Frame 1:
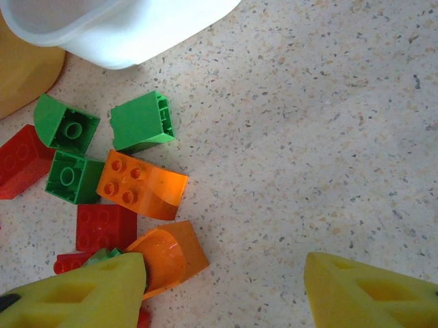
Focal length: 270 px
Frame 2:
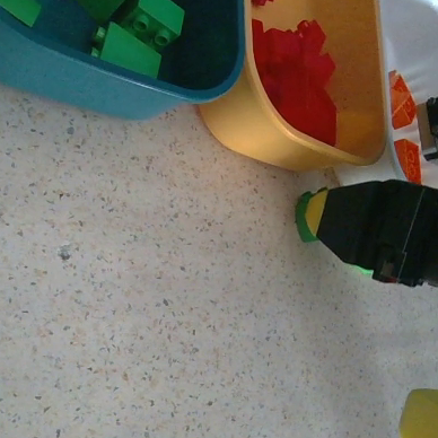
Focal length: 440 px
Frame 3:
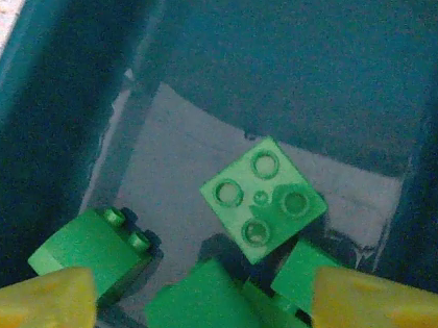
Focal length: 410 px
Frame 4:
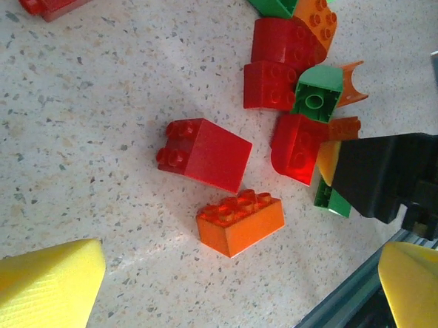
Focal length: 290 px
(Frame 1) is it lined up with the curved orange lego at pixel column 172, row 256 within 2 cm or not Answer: no
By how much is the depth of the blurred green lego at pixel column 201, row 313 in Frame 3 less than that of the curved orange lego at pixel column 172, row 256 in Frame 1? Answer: 2.1 cm
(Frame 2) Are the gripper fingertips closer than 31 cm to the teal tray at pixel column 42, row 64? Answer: yes
